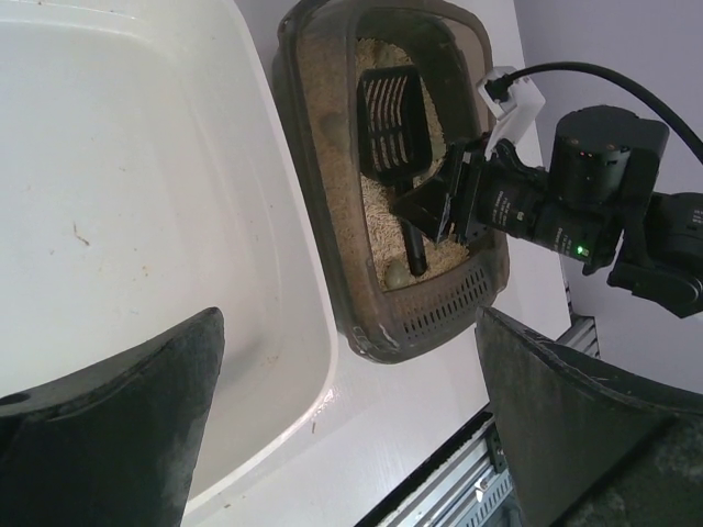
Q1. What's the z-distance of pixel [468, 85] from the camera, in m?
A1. Pixel [468, 85] sits about 0.509 m away.

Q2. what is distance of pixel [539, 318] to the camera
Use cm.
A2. Pixel [539, 318] sits about 73.2 cm away.

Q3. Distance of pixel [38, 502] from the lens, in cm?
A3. Around 6.5 cm.

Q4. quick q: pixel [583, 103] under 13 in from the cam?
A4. No.

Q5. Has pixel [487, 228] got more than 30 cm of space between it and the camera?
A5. Yes.

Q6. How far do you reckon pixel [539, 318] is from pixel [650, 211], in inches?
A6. Close to 18.0 in.

